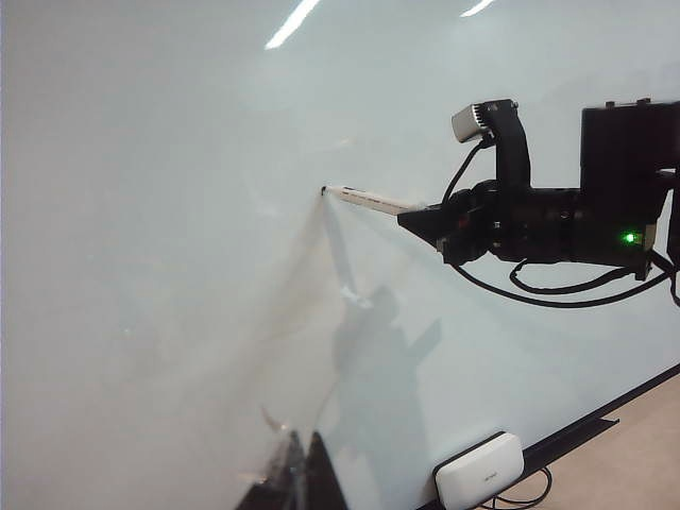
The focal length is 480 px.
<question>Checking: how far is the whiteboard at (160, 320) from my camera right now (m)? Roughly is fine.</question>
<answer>It's about 0.48 m away.</answer>
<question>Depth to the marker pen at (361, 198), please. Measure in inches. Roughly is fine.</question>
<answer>The marker pen at (361, 198) sits about 20 in away.</answer>
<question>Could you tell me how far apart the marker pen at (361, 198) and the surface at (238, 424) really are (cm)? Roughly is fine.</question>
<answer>They're about 28 cm apart.</answer>
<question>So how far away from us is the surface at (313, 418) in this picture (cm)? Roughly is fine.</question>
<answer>Estimated at 56 cm.</answer>
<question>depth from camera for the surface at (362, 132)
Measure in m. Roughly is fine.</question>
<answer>I'd say 0.54 m.</answer>
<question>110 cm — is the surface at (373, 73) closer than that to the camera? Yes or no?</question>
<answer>yes</answer>
